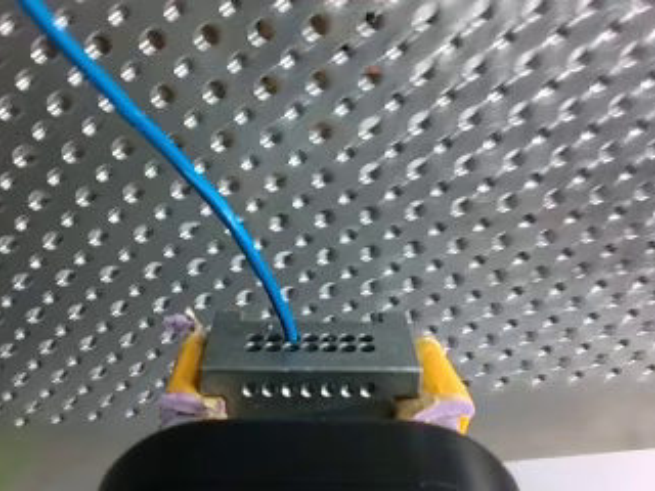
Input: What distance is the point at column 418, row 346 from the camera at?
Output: ~13.9 centimeters
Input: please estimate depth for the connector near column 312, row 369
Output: ~12.2 centimeters
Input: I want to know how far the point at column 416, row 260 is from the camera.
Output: ~28.8 centimeters
